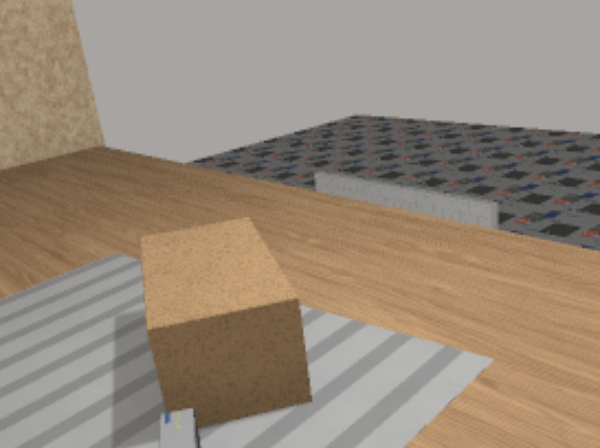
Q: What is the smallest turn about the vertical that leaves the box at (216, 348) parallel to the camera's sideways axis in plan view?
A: ~76°.
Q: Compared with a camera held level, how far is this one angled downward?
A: ~19°.
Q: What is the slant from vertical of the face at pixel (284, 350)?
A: ~0°.
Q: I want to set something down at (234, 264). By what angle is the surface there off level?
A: ~0°.
